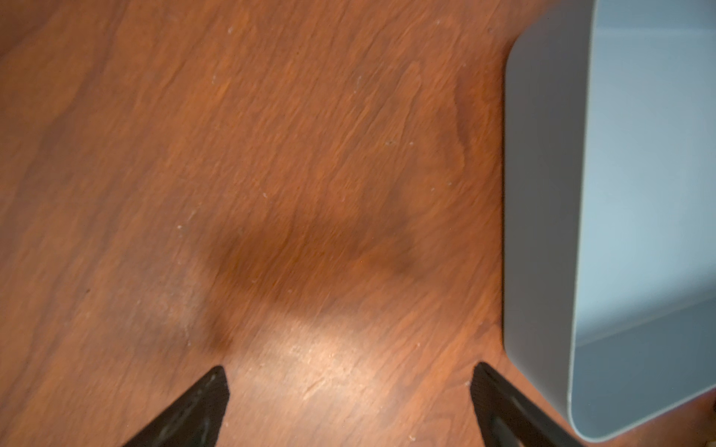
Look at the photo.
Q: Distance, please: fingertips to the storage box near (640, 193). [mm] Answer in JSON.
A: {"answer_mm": 195}
